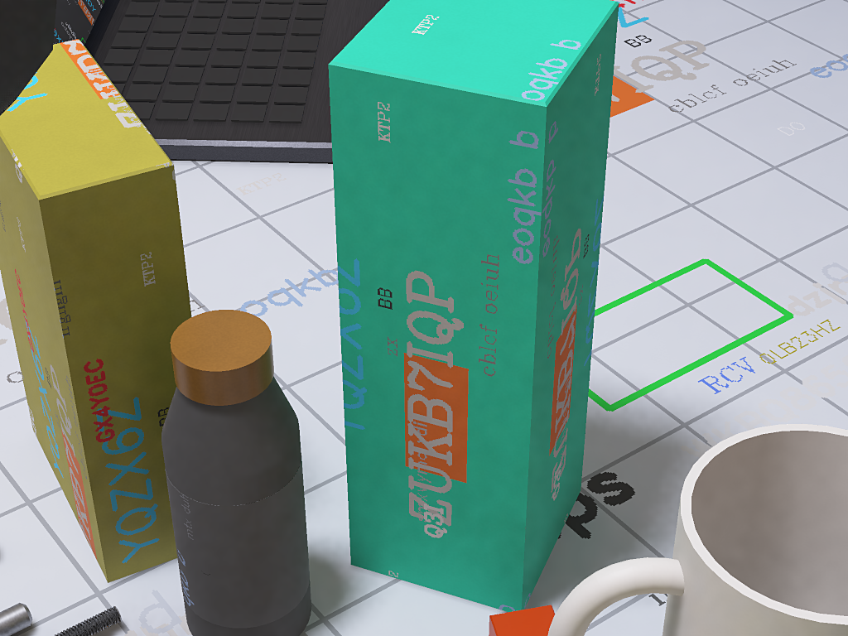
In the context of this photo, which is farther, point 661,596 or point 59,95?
point 661,596

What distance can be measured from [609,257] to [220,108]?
0.715 feet

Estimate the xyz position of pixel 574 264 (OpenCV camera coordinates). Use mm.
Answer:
(47, -17, 486)

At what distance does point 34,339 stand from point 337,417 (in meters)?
0.131

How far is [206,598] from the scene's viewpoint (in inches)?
19.88

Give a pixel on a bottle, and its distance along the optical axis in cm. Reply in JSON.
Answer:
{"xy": [235, 481], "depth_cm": 47.1}

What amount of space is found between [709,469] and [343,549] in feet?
0.518

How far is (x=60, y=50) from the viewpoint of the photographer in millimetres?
521

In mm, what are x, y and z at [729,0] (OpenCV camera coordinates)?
(178, -185, 911)

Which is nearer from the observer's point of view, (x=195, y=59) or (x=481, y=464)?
(x=481, y=464)

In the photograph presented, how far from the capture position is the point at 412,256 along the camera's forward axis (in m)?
0.460

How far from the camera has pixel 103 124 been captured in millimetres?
482

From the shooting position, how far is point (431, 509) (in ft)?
1.704

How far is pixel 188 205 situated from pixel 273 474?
28.8 cm

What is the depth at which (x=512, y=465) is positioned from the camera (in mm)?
493

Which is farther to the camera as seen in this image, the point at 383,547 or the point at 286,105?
the point at 286,105

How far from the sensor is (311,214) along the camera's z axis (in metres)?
0.732

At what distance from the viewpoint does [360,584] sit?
0.545 metres
